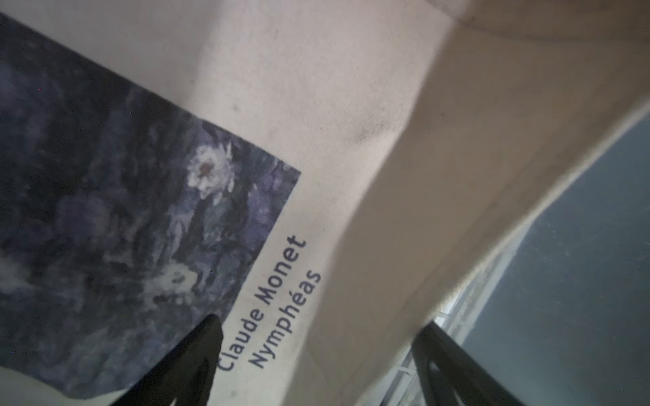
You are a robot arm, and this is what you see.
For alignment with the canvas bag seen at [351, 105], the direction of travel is right.
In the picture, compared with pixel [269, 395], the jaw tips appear higher.
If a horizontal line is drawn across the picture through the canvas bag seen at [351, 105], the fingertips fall below it.
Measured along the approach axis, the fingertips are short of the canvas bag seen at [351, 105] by 5.7 centimetres.
